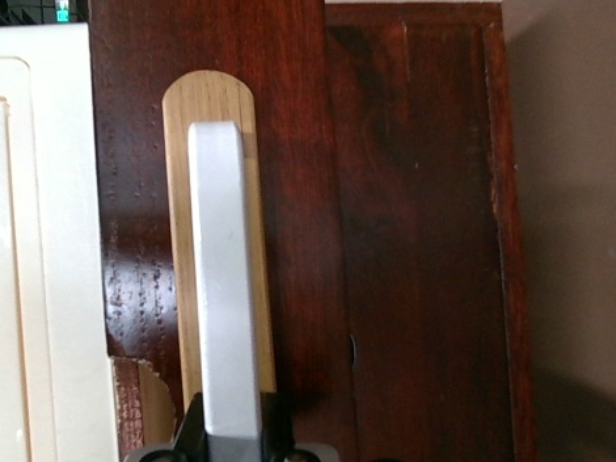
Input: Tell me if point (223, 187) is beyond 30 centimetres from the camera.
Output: no
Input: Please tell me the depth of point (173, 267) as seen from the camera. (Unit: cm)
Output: About 16.1 centimetres from the camera.
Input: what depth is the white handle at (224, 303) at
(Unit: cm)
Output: 13.8 centimetres.
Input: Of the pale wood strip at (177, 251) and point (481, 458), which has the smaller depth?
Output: the pale wood strip at (177, 251)
